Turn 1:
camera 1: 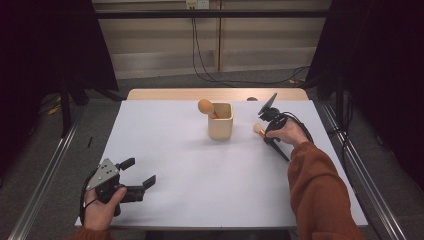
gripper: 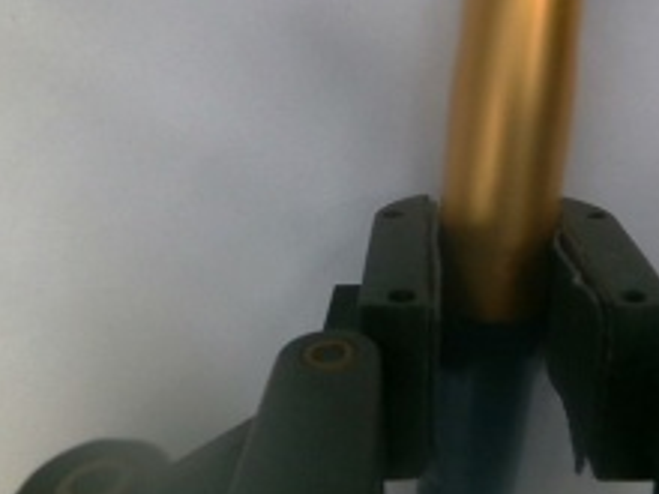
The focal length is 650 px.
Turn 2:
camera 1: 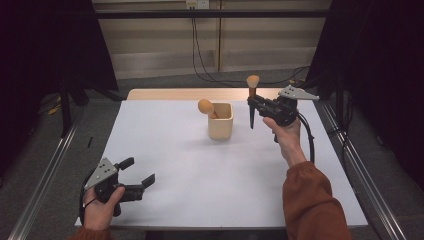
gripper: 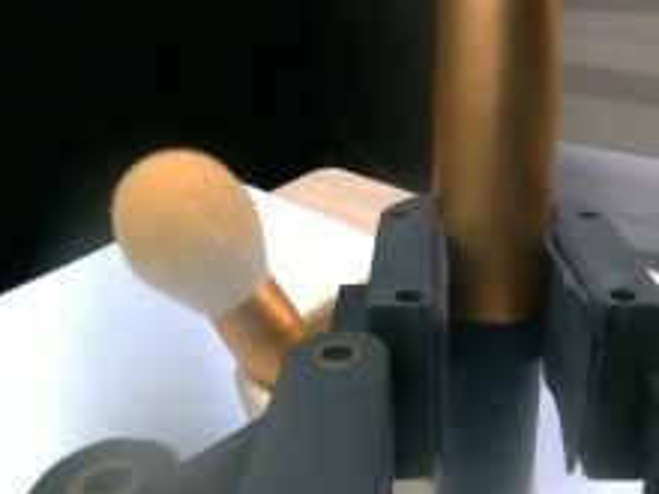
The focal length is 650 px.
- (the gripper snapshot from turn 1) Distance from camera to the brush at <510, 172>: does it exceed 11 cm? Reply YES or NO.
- NO
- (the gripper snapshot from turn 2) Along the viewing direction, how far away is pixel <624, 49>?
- 131.3 cm
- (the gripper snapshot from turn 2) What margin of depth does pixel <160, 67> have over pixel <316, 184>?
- 39.2 cm
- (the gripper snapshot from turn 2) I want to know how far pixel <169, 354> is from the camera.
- 43.1 cm
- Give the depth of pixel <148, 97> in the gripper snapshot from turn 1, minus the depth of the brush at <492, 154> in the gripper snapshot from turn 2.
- 3.5 cm
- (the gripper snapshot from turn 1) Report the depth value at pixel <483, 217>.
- 7.7 cm
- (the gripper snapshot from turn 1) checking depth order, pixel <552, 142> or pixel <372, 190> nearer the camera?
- Pixel <552, 142>
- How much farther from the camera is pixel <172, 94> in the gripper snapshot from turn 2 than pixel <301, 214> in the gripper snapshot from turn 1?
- 95.4 cm
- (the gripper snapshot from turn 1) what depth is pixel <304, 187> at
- 10.9 cm
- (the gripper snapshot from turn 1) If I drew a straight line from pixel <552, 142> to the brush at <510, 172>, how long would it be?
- 0.6 cm
